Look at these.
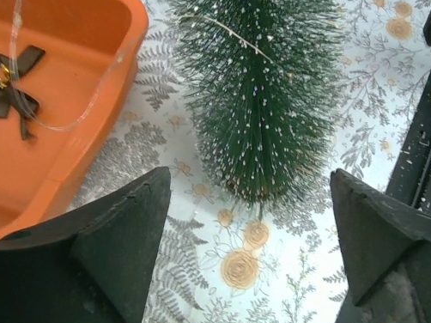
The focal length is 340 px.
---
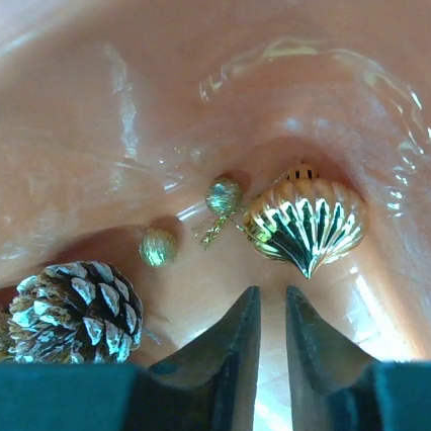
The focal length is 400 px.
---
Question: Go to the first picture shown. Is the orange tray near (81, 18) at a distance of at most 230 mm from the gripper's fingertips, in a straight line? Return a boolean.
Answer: False

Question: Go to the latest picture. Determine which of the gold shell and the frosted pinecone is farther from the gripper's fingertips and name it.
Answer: frosted pinecone

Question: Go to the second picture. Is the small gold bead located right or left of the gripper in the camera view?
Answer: left

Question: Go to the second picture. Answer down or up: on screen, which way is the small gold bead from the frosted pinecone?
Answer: up

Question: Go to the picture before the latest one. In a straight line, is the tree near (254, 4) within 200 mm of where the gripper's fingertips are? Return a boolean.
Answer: True

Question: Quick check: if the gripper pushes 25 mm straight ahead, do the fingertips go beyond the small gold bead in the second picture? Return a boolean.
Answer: True

